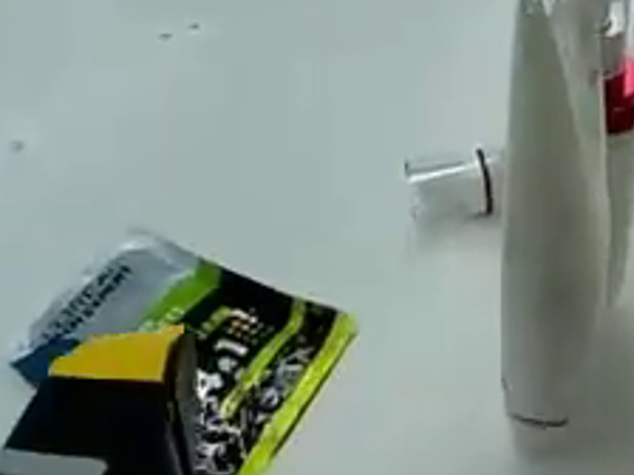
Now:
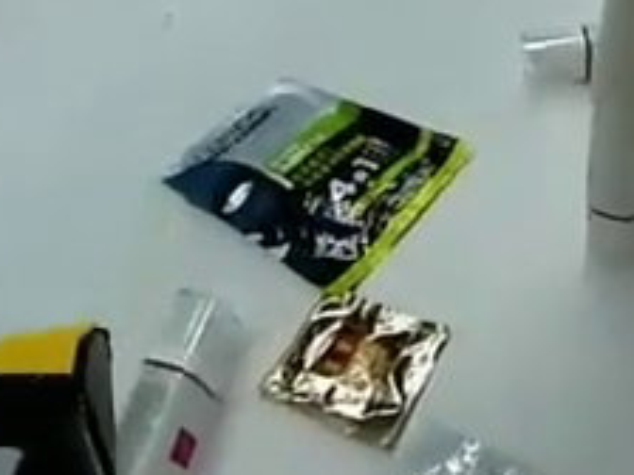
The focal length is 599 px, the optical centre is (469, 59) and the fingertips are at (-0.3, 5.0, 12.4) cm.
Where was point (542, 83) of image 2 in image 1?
[433, 222]
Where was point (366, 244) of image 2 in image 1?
[241, 454]
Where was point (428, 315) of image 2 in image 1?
out of view
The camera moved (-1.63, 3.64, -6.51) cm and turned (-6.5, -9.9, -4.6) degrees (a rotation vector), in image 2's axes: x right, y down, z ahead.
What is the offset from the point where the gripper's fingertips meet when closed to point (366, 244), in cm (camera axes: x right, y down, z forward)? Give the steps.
In image 1: (241, 454)
Lens distortion: too large to triangulate
Estimated depth ≈ 28.1 cm
Right of the camera ≈ -5.0 cm
Down from the camera ≈ 9.1 cm
From the fingertips = (right, down, depth) - fingertips = (-5.0, 9.1, 28.1) - (-0.3, 5.0, 12.4) = (-4.7, 4.1, 15.7) cm
Between the fingers? no
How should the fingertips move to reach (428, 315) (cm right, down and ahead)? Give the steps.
In image 1: out of view, so can't triangulate
Estimated depth ≈ 24.5 cm
Right of the camera ≈ -1.8 cm
Down from the camera ≈ 11.2 cm
From the fingertips = (right, down, depth) - fingertips = (-1.8, 11.2, 24.5) - (-0.3, 5.0, 12.4) = (-1.5, 6.2, 12.1) cm
Between the fingers? no
